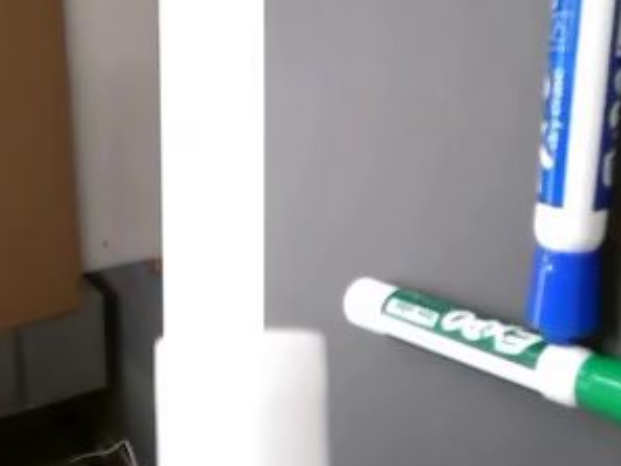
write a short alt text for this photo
blue and green markers on a grey surface
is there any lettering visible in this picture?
yes, there is
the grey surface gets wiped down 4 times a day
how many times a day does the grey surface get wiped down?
4 times
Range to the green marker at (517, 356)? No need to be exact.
about 22 cm
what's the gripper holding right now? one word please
nothing
